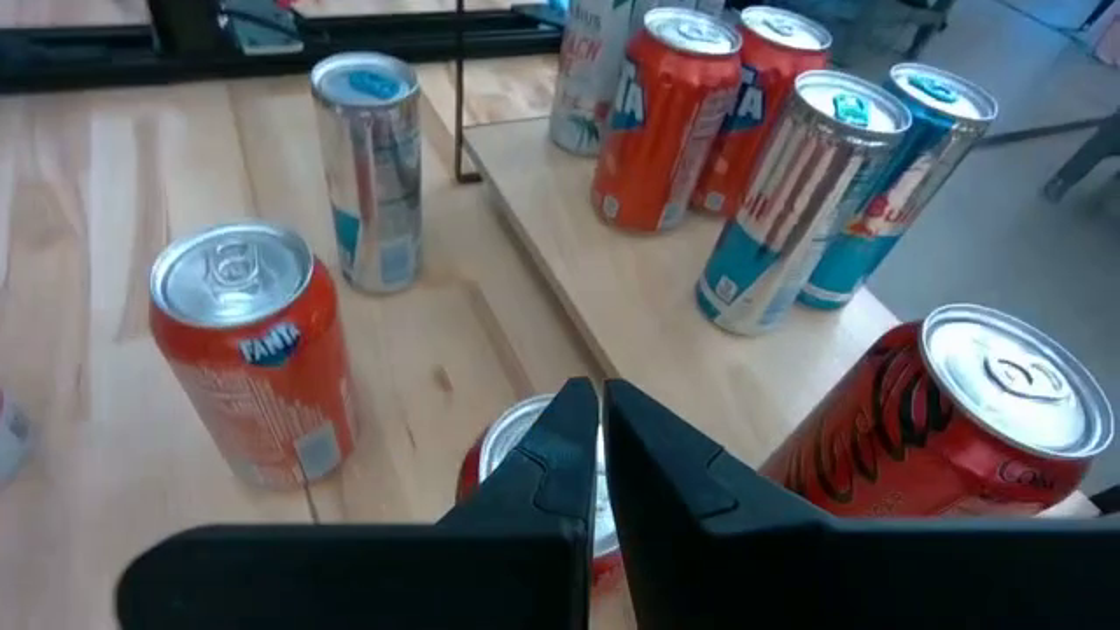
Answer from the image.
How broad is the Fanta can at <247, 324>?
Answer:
approximately 60 mm
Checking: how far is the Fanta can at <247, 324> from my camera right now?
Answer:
approximately 193 mm
